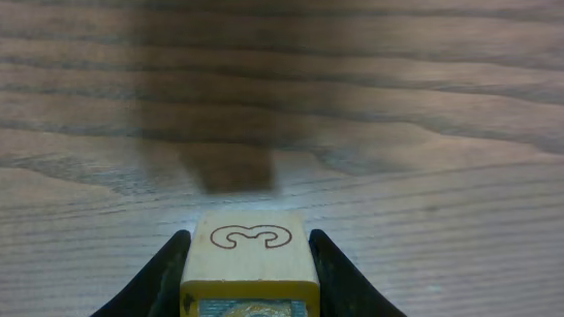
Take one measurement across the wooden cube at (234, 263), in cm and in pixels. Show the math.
True size ≈ 2.9 cm
Opposite edges: (186, 263), (313, 263)
Apparent size = 313 - 186 = 127 px
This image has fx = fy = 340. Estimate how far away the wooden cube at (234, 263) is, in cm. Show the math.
Depth = focal length * true size / apparent size = 340 * 2.9 / 127 = 7.8 cm
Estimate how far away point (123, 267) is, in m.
0.133
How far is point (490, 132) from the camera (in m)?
0.135
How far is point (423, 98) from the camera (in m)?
0.132
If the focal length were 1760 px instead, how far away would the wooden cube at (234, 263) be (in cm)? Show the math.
Depth = focal length * true size / apparent size = 1760 * 2.9 / 127 = 40.2 cm
